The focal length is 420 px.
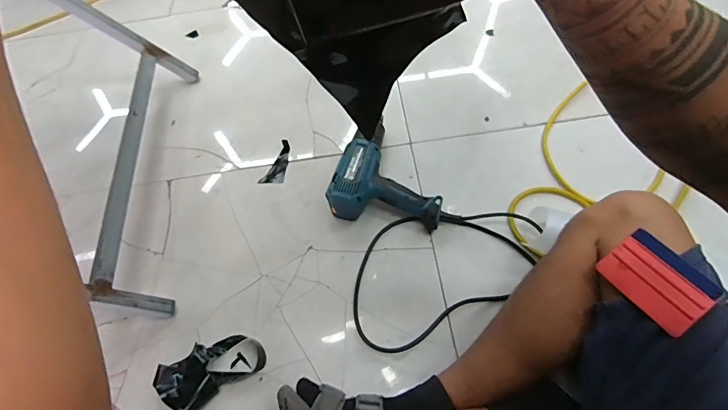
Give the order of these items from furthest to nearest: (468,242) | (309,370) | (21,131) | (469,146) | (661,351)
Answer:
1. (469,146)
2. (468,242)
3. (309,370)
4. (661,351)
5. (21,131)

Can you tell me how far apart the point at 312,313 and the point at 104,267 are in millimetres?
323

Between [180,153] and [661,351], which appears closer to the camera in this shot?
[661,351]

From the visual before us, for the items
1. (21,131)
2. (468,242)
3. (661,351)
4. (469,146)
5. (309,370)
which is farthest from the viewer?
(469,146)

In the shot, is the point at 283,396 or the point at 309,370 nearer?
the point at 283,396

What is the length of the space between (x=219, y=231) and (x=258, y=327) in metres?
0.206

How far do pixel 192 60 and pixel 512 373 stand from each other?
961mm

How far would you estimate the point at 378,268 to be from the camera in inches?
28.56

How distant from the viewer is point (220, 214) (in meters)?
0.818

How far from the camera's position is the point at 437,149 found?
0.842 m

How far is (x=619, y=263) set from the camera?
475mm

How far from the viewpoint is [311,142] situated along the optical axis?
0.899 m

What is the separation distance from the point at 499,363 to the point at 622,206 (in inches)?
9.66

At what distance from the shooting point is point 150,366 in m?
0.677

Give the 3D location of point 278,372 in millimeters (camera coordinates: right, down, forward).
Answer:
(-129, 249, 657)

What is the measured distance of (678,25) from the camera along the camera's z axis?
19.3 centimetres

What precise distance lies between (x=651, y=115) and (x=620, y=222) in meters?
0.319

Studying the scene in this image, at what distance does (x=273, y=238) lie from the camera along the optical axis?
77.6 cm

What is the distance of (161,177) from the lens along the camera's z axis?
886 millimetres

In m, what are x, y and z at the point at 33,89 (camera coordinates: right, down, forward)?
(-0.824, -0.291, 1.061)

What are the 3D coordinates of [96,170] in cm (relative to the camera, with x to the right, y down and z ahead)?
(-63.6, -8.4, 102.1)

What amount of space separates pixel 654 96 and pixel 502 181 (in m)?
0.588

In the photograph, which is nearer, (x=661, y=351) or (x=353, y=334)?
(x=661, y=351)
